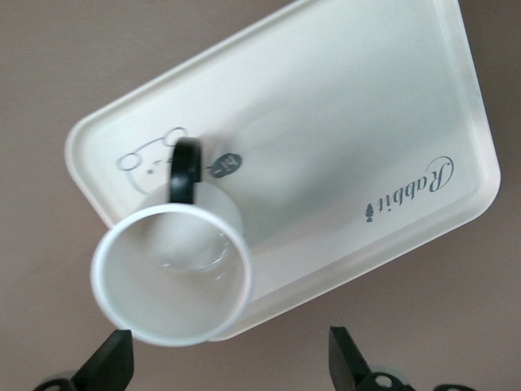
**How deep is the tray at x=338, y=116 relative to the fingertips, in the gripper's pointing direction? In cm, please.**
~11 centimetres

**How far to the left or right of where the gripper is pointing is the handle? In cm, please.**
Left: 3 centimetres

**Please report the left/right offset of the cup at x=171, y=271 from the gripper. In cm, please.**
Left: 6 centimetres

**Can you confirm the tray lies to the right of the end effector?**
Yes

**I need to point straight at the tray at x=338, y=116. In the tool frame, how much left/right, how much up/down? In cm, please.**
Right: 8 centimetres / up: 13 centimetres

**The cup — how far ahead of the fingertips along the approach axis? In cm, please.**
~12 centimetres

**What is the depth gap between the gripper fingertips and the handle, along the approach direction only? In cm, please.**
~4 centimetres

